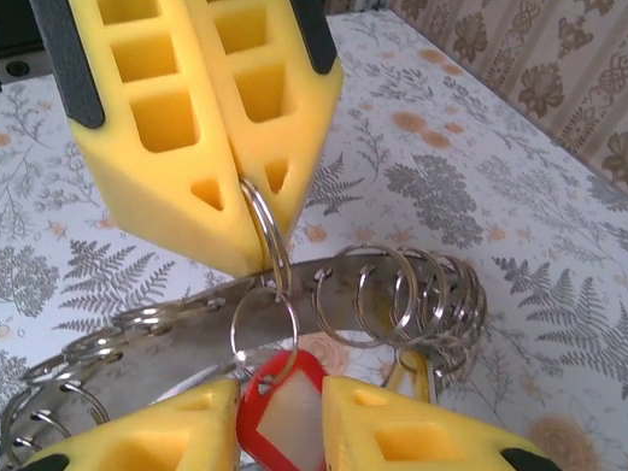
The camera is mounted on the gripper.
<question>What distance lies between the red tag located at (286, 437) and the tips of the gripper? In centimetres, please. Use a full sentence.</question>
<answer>Measured from the fingertips, the red tag located at (286, 437) is 0.8 cm away.</answer>
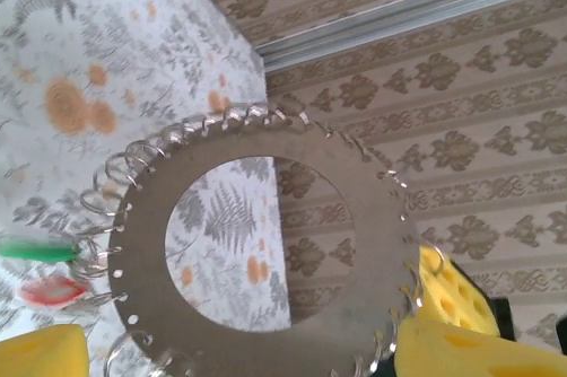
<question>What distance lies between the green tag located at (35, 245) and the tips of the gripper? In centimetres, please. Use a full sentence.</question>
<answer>Measured from the fingertips, the green tag located at (35, 245) is 25.1 cm away.</answer>
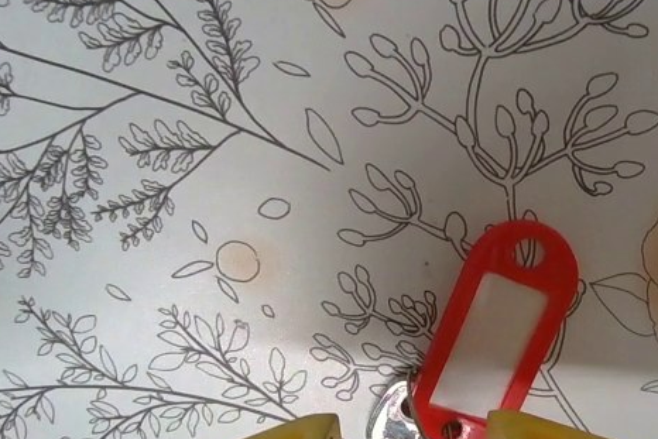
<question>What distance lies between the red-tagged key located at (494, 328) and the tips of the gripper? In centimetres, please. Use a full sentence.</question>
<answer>Measured from the fingertips, the red-tagged key located at (494, 328) is 2.7 cm away.</answer>
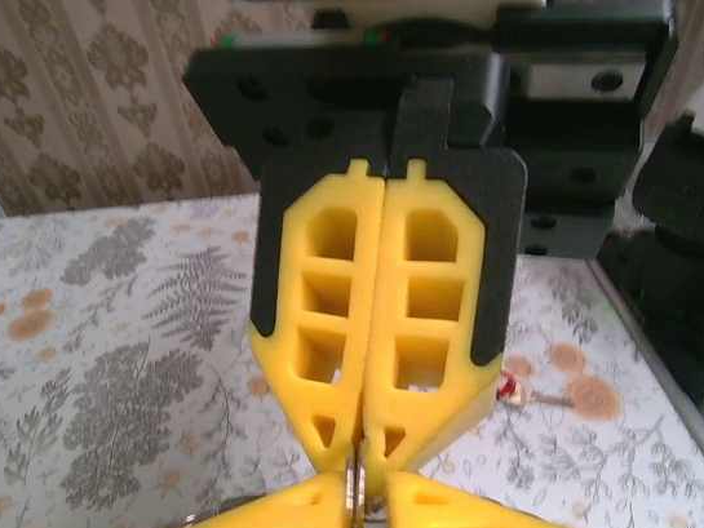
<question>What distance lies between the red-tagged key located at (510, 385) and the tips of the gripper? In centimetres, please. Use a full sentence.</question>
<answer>Measured from the fingertips, the red-tagged key located at (510, 385) is 30.0 cm away.</answer>
